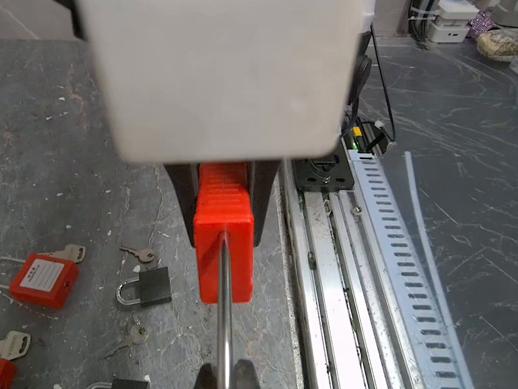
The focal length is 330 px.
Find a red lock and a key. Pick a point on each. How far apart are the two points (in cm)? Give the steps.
Red lock: at (44, 282), depth: about 30.6 cm
Key: at (11, 346), depth: about 28.7 cm
Gap across the image: about 5.1 cm
Depth gap = 30.6 - 28.7 = 1.9 cm
Total distance = sqrt(gap across the image^2 + depth gap^2) = sqrt(5.1^2 + 1.9^2) = 5.4 cm
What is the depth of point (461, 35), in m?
0.641
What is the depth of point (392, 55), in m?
0.615
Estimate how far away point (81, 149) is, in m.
0.450
